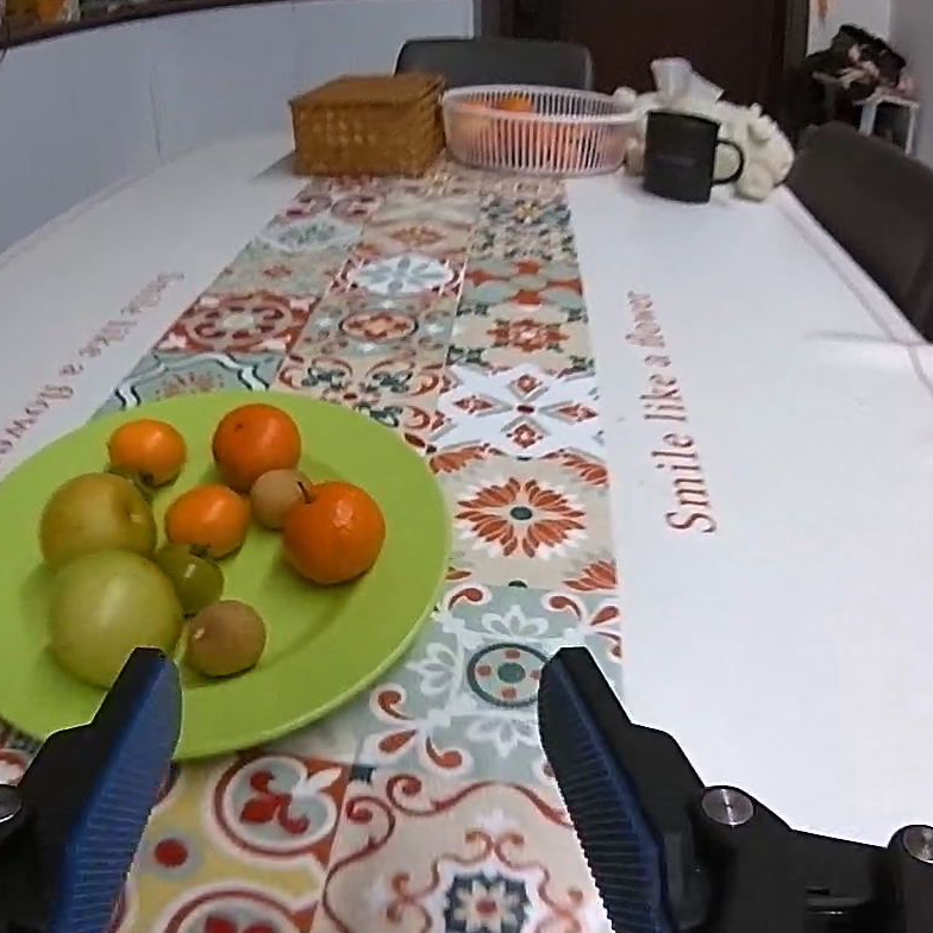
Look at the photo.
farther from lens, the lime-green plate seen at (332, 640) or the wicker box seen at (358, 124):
wicker box
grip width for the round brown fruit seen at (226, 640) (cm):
3
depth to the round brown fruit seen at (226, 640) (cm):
25
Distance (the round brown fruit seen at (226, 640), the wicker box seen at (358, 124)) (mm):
695
